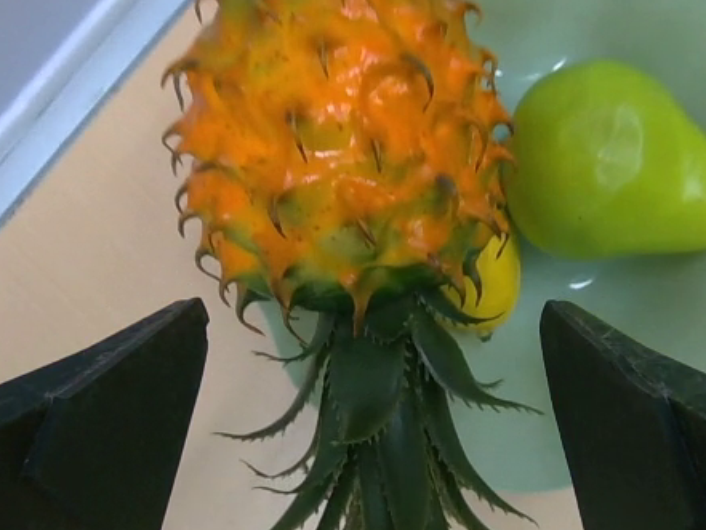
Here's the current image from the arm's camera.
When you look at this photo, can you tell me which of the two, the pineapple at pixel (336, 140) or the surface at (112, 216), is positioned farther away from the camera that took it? The surface at (112, 216).
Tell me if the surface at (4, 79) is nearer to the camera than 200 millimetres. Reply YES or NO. NO.
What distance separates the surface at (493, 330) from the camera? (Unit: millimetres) 257 millimetres.
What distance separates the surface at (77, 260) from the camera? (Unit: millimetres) 319 millimetres.
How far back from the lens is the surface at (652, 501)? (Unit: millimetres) 86 millimetres.
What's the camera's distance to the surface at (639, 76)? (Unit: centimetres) 21.2 centimetres.
